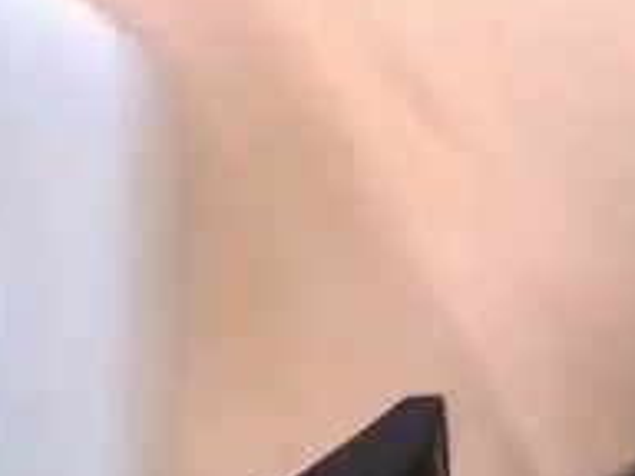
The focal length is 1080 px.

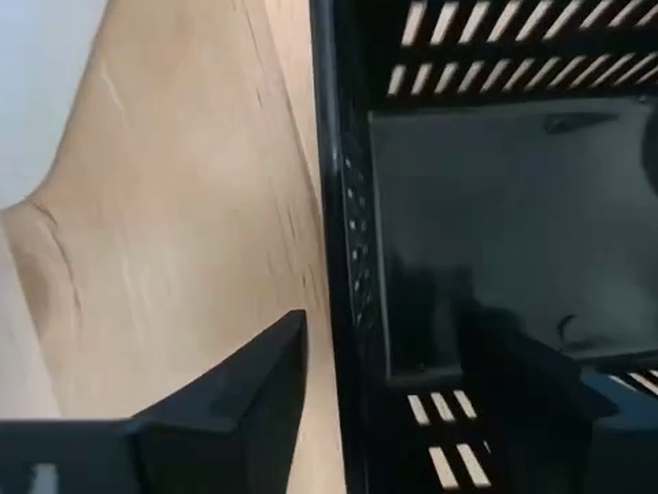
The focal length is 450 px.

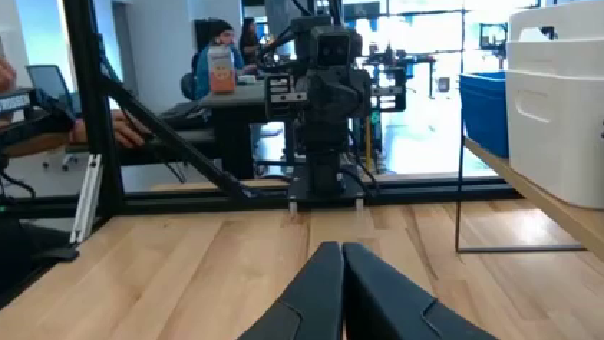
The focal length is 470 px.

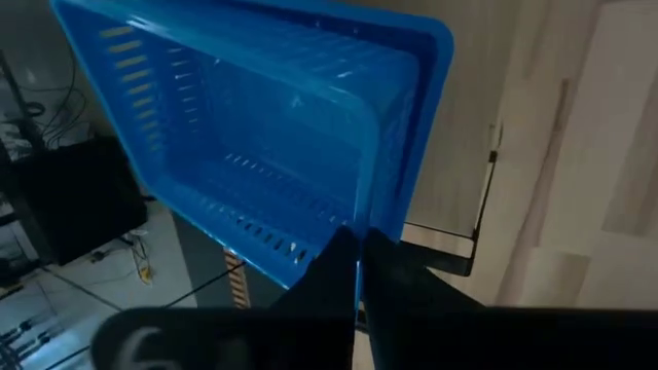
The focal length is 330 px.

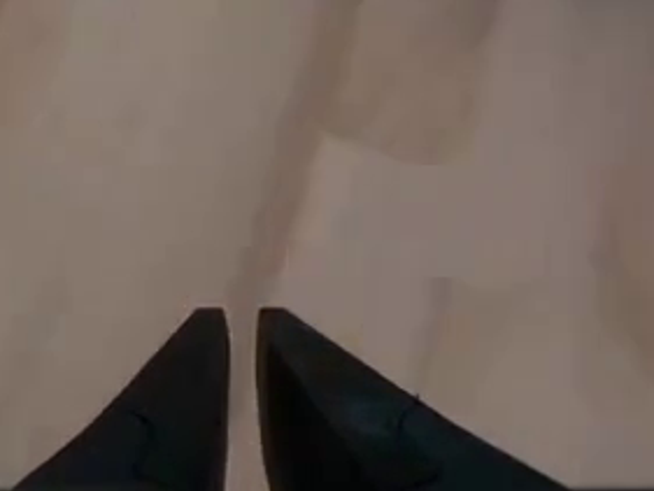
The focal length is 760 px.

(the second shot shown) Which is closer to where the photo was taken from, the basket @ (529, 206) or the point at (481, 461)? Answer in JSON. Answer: {"estimate": "point at (481, 461)"}
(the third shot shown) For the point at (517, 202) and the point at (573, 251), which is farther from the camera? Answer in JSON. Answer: {"estimate": "point at (517, 202)"}
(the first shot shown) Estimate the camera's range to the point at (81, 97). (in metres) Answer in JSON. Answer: {"estimate_m": 0.197}
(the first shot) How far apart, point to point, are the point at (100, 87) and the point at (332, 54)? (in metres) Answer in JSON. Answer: {"estimate_m": 0.042}
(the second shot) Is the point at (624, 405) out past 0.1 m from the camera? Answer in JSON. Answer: {"estimate": false}
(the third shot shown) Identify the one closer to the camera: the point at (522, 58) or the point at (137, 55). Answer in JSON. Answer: {"estimate": "point at (522, 58)"}
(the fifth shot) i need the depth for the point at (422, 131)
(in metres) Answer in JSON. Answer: {"estimate_m": 0.260}
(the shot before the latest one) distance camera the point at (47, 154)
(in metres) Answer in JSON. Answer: {"estimate_m": 1.745}
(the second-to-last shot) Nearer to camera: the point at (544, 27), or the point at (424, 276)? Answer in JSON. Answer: {"estimate": "point at (424, 276)"}
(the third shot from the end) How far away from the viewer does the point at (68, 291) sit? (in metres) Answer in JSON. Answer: {"estimate_m": 0.539}
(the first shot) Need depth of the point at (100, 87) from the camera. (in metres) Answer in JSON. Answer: {"estimate_m": 0.201}
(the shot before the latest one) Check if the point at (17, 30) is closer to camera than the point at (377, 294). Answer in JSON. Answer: {"estimate": false}
